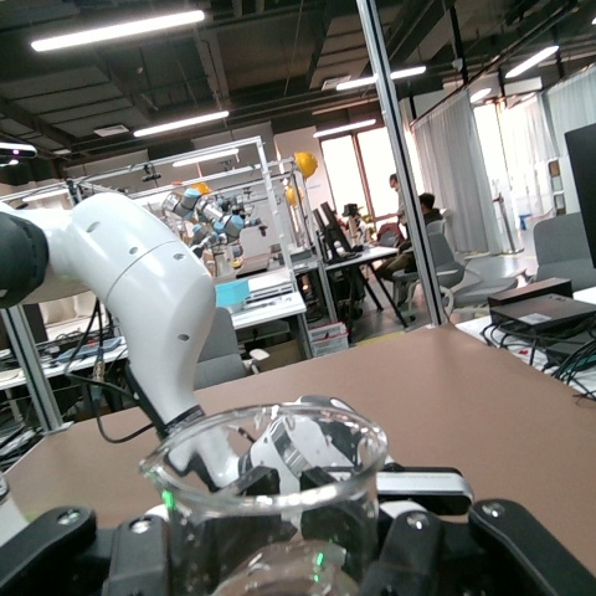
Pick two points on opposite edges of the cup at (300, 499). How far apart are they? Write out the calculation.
Actual span ≈ 4.8 cm
Endpoints: (163, 499), (376, 499)
Apparent span = 376 − 163 = 213 px
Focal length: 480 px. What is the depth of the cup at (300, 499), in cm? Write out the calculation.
Distance = focal length × actual span ÷ apparent span = 480 × 4.8 ÷ 213 = 10.8 cm
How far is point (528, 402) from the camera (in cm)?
83.7
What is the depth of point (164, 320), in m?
0.502
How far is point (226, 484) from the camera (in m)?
0.133
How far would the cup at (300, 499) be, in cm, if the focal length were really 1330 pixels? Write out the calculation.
Distance = focal length × actual span ÷ apparent span = 1330 × 4.8 ÷ 213 = 30.0 cm
